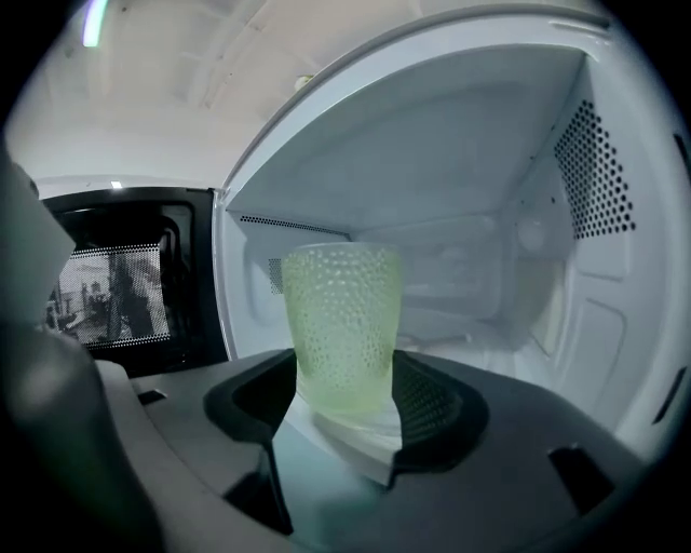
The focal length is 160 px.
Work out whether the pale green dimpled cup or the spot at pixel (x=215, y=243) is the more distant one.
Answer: spot at pixel (x=215, y=243)
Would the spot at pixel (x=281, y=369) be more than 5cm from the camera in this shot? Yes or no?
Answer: Yes.
